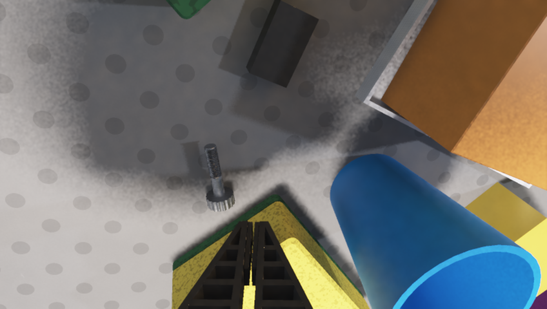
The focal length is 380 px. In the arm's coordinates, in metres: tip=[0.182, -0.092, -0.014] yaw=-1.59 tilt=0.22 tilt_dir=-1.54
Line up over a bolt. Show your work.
Bolt: pixel (218, 193)
Where the gripper would land: (240, 179)
Error right in the image: about -0.013 m
Error up in the image: about -0.001 m
Image right, in the arm's axes = (cos(yaw), sin(yaw)) = (cos(-1.59), sin(-1.59)) = (-0.019, -1.000)
Image up, in the arm's axes = (-sin(yaw), cos(yaw)) = (1.000, -0.019)
Move = error right * image right + error up * image up = -0.013 * (-0.019, -1.000) + (-0.001) * (1.000, -0.019) = (-0.001, 0.013) m
New position = tip + move = (0.182, -0.092) + (-0.001, 0.013) = (0.181, -0.079) m
Length of the move = sqrt((-0.001)^2 + 0.013^2) = 0.013 m
Lined up to begin with (within 0.02 m)? 0.013 < 0.02, so yes
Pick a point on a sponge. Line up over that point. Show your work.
Sponge: pixel (298, 249)
Where the gripper would land: (240, 179)
Error right in the image: about 0.021 m
Error up in the image: about -0.018 m
Image right, in the arm's axes = (cos(yaw), sin(yaw)) = (cos(-1.59), sin(-1.59)) = (-0.019, -1.000)
Image up, in the arm's axes = (-sin(yaw), cos(yaw)) = (1.000, -0.019)
Move = error right * image right + error up * image up = 0.021 * (-0.019, -1.000) + (-0.018) * (1.000, -0.019) = (-0.018, -0.021) m
New position = tip + move = (0.182, -0.092) + (-0.018, -0.021) = (0.164, -0.113) m
Length of the move = sqrt((-0.018)^2 + (-0.021)^2) = 0.028 m
Lined up to begin with (within 0.02 m)? 0.028 >= 0.02, so no
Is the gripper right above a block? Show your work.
Block: pixel (281, 43)
Where the gripper would land: (240, 179)
Error right in the image: about 0.019 m
Error up in the image: about 0.072 m
Image right, in the arm's axes = (cos(yaw), sin(yaw)) = (cos(-1.59), sin(-1.59)) = (-0.019, -1.000)
Image up, in the arm's axes = (-sin(yaw), cos(yaw)) = (1.000, -0.019)
Move = error right * image right + error up * image up = 0.019 * (-0.019, -1.000) + 0.072 * (1.000, -0.019) = (0.072, -0.020) m
New position = tip + move = (0.182, -0.092) + (0.072, -0.020) = (0.254, -0.112) m
Length of the move = sqrt(0.072^2 + (-0.020)^2) = 0.075 m
Lined up (within 0.02 m)? 0.075 >= 0.02, so no
